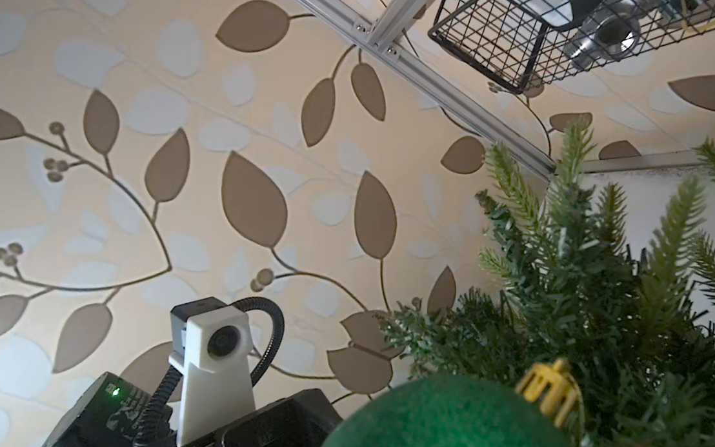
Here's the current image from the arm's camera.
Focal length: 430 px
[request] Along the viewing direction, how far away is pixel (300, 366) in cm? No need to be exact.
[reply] 82 cm.
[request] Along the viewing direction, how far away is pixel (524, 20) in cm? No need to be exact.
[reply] 31 cm.
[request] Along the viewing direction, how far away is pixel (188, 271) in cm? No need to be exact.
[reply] 78 cm.
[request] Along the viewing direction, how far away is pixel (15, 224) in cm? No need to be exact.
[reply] 73 cm.
